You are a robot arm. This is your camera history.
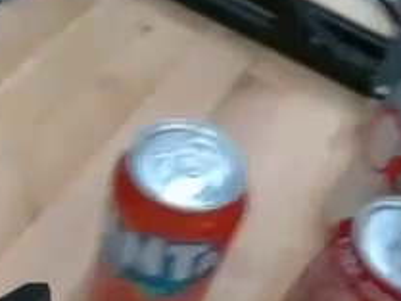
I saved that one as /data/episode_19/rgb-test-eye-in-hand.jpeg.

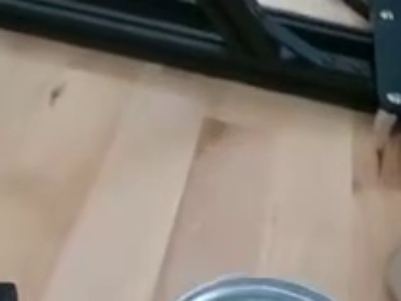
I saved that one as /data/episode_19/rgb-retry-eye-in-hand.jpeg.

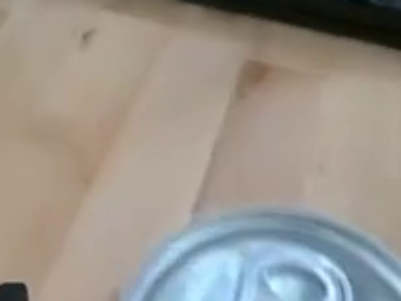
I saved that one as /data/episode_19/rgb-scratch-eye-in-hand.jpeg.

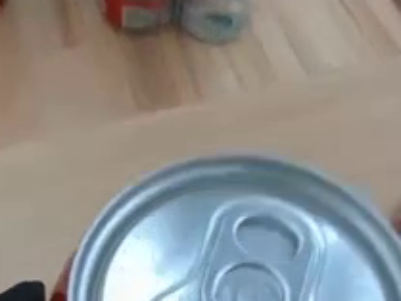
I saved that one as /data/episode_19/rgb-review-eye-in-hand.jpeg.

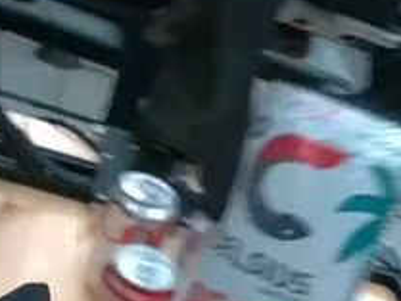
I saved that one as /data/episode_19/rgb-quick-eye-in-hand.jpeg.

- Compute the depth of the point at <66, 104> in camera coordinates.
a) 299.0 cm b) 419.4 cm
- a
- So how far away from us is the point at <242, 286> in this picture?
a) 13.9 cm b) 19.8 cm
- b
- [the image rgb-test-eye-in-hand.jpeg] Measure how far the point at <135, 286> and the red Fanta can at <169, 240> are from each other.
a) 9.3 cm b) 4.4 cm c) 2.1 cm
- b
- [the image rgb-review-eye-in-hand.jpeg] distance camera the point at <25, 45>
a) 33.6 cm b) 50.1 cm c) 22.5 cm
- b
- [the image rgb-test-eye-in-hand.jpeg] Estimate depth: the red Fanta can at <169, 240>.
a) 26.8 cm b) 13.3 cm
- a
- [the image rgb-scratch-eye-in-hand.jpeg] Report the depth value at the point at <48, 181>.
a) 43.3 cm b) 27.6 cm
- b
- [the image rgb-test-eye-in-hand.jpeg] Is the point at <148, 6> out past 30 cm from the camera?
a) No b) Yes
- b
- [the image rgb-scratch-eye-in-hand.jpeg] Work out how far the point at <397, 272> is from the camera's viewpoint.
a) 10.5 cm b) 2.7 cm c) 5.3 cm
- a
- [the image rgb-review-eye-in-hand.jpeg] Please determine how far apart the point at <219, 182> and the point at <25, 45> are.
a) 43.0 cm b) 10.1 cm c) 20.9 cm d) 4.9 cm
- a
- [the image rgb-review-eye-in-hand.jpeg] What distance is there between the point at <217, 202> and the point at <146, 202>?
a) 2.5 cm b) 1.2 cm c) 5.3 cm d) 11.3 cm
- b
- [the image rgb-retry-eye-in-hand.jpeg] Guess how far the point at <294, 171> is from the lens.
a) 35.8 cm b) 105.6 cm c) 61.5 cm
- a
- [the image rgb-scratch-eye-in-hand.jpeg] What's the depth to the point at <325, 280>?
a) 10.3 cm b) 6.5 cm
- a
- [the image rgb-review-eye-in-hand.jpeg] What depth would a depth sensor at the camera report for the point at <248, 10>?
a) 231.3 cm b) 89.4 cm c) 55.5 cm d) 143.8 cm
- c
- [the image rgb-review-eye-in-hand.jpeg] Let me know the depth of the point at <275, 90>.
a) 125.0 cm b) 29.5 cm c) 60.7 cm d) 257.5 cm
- b
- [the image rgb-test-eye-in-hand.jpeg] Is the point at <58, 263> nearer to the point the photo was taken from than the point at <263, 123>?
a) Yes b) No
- a
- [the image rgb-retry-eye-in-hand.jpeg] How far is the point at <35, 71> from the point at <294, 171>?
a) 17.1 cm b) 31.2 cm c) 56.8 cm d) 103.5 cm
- a
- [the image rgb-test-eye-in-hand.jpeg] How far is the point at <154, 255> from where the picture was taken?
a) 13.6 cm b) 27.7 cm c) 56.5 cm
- b
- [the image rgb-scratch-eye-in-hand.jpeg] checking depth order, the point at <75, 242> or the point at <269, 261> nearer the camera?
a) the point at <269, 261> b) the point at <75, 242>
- a
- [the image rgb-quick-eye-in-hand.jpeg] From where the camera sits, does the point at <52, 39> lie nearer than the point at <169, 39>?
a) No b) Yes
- a
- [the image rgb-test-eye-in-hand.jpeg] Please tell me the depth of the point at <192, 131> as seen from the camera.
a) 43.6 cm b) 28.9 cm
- b
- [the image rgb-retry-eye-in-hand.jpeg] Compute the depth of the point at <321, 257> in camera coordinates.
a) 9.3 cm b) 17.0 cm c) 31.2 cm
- c
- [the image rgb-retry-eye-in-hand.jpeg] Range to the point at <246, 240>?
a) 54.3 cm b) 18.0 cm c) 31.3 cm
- c
